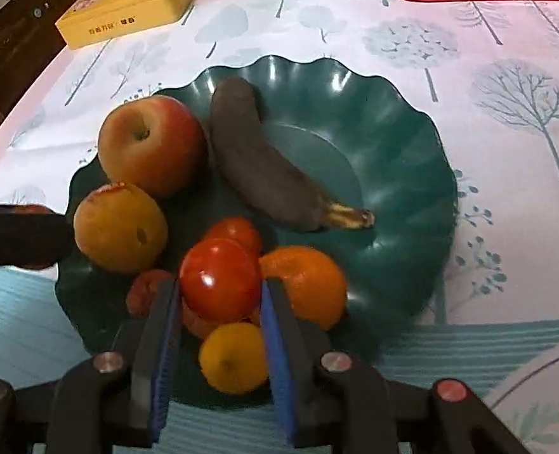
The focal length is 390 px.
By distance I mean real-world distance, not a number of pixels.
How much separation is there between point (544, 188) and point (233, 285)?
8.13 inches

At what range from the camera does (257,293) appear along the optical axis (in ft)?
0.390

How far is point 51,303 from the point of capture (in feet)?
0.739

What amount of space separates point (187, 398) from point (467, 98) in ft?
0.869

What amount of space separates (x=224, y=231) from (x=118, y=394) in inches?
4.88

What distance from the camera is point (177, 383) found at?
16.3 cm

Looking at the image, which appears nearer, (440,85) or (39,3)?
(440,85)

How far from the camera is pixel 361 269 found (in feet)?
0.641

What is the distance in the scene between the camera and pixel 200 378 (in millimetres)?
165

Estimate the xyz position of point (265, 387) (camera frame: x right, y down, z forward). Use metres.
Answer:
(-0.004, 0.068, 0.155)

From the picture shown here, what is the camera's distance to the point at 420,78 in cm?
27.4

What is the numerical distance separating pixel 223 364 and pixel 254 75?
8.51 inches

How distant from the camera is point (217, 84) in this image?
279mm

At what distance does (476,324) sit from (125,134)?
22.2 cm

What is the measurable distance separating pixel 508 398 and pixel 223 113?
0.753 feet

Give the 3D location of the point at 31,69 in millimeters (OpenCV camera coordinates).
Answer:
(-884, -561, 1103)

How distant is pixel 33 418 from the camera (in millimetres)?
62

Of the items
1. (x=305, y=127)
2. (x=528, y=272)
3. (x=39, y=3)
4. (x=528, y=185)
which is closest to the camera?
(x=528, y=272)

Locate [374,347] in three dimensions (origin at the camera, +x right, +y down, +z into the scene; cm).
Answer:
(4.1, 5.1, 15.7)

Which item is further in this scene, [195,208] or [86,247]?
[195,208]

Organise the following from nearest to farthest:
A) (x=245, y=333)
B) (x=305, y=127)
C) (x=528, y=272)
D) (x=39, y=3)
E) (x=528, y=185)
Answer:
(x=245, y=333), (x=528, y=272), (x=528, y=185), (x=305, y=127), (x=39, y=3)

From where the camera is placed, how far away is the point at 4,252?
0.100m

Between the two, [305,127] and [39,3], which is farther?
[39,3]
